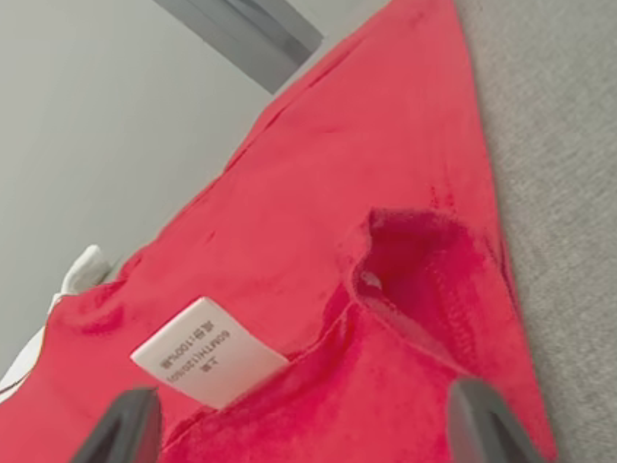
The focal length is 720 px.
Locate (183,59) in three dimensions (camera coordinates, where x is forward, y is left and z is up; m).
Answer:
(0.644, 0.107, 0.144)

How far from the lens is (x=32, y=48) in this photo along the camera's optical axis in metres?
0.623

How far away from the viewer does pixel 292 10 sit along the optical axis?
0.631m

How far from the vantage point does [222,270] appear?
0.916ft

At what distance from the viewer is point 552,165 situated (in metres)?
0.188

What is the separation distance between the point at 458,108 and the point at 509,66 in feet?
0.064

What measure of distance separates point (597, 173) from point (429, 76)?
0.269 ft

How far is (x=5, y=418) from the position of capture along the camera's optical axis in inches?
15.45

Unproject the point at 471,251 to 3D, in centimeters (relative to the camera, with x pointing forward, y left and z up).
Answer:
(18.0, -4.0, -0.5)

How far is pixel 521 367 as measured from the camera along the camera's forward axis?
0.511 feet

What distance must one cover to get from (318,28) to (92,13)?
18.6 centimetres

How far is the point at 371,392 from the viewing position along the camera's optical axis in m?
0.174

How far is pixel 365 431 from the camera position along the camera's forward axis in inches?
6.60

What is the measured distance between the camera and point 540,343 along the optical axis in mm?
160

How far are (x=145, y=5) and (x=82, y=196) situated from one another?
0.199 m

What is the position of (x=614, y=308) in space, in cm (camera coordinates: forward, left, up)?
(15.2, -6.5, -1.7)

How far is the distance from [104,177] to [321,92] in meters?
0.459
